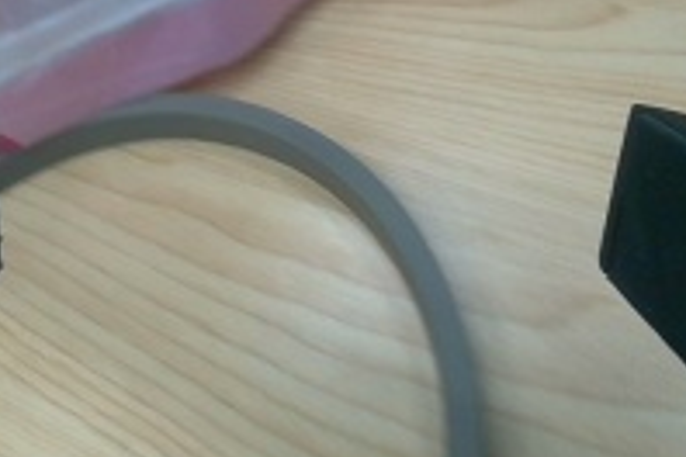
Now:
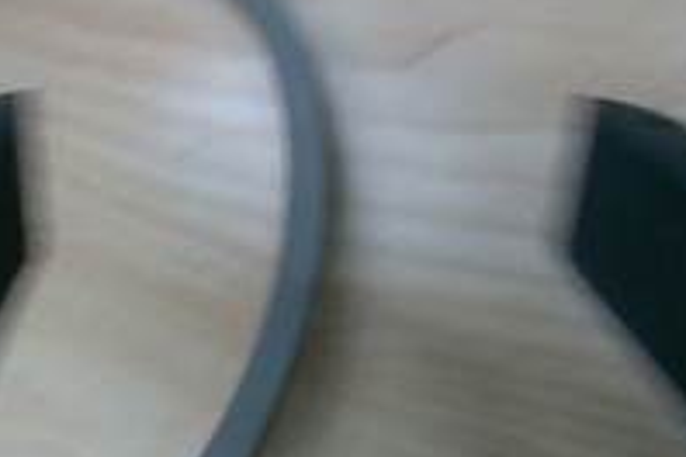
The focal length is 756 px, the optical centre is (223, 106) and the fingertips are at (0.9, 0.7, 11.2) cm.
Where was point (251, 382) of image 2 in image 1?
out of view
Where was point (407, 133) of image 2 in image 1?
[553, 395]
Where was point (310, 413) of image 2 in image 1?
out of view
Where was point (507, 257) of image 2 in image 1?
out of view
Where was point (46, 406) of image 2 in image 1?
out of view
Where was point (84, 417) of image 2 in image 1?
out of view
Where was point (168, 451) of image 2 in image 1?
out of view
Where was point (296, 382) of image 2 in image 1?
out of view
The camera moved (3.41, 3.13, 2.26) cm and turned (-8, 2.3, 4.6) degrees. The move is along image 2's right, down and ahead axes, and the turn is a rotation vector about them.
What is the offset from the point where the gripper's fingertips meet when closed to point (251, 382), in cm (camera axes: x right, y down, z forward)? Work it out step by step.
Match in image 1: out of view, so can't triangulate
Estimated depth ≈ 14.1 cm
Right of the camera = (x - centre x) × depth / focal length = (251 - 223) × 14.1 / 756 = 0.5 cm
Down from the camera = (y - centre y) × depth / focal length = (382 - 106) × 14.1 / 756 = 5.1 cm
From the fingertips = (right, down, depth) - fingertips = (0.5, 5.1, 14.1) - (0.9, 0.7, 11.2) = (-0.4, 4.4, 2.9) cm
Between the fingers? no
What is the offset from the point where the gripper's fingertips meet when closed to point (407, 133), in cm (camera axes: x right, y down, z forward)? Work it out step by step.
Match in image 1: (553, 395)
Lens distortion: small
With the camera's turn undone = (553, 395) rotated by (8, -2.3, -4.6) degrees = (522, 252)
Parallax in y = 252 - 133 = 119 px
Pixels from centre = 252 - 106 = 146 px
Depth = (focal length × move down - pixels from centre × move ahead) / parallax = (756 × 3.13 - 146 × 2.26) / 119 = (2366.28 - 329.96) / 119 = 2036.32 / 119 = 17.1 cm
Right of the camera = (x - centre x) × depth / focal length = (407 - 223) × 17.1 / 756 = 4.2 cm
Down from the camera = (y - centre y) × depth / focal length = (133 - 106) × 17.1 / 756 = 0.6 cm
From the fingertips = (right, down, depth) - fingertips = (4.2, 0.6, 17.1) - (0.9, 0.7, 11.2) = (3.3, -0.1, 5.9) cm
Between the fingers? no
